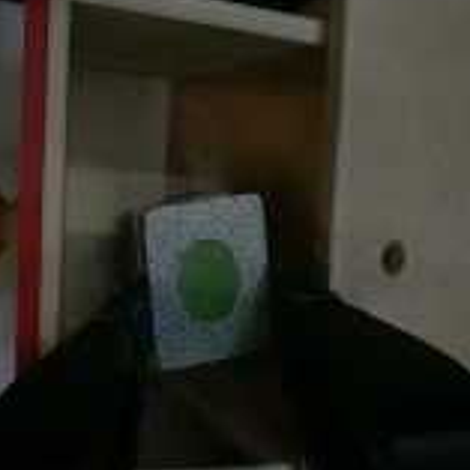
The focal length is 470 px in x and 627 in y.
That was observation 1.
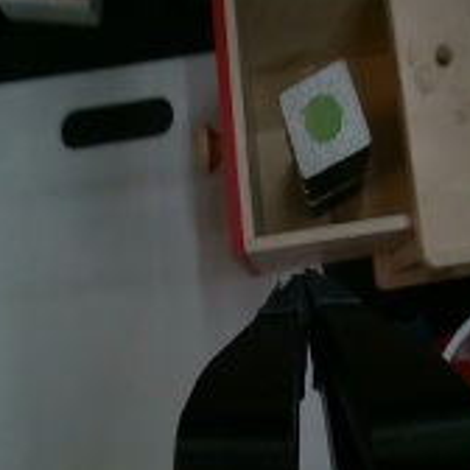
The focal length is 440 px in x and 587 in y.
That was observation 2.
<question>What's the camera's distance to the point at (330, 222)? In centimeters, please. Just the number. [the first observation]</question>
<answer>13.2</answer>
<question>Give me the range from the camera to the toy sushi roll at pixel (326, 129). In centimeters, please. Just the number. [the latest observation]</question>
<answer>21.1</answer>
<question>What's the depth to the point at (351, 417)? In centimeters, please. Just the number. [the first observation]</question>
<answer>8.9</answer>
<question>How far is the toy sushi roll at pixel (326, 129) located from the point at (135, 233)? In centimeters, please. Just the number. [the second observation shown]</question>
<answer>15.1</answer>
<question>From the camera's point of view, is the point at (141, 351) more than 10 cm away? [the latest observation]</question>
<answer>Yes.</answer>
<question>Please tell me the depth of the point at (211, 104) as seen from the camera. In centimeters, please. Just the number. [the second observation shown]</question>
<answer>30.7</answer>
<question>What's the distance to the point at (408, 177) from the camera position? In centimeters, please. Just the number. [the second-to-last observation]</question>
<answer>14.0</answer>
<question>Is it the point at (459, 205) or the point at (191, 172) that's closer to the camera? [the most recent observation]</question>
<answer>point at (459, 205)</answer>
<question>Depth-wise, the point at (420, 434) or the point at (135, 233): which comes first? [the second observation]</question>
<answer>point at (420, 434)</answer>
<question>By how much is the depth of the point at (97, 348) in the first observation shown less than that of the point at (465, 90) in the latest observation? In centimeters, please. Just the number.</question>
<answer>9.8</answer>
